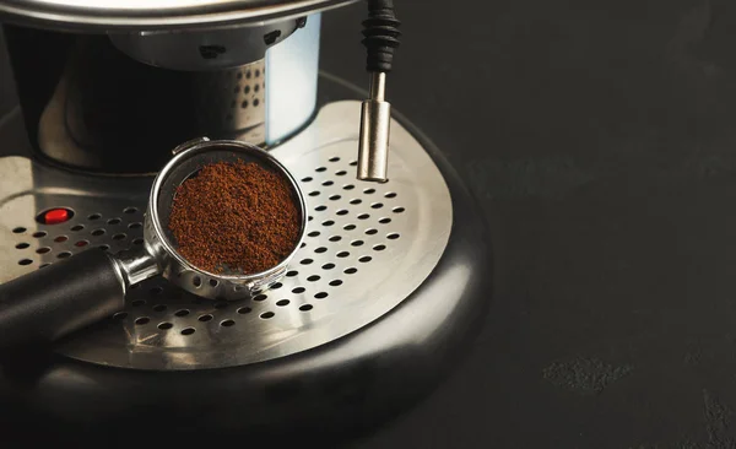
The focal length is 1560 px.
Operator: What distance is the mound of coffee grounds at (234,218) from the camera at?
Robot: The mound of coffee grounds at (234,218) sits about 65.1cm away.
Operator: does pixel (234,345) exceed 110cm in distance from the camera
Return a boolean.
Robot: false
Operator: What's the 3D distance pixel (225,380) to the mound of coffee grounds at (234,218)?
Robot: 7.3cm or so.
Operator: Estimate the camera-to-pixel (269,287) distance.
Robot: Around 65.8cm.
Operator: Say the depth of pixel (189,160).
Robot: Close to 65.3cm.
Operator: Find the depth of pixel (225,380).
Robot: About 61.6cm.
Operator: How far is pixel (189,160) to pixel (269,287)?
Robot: Around 6.3cm.
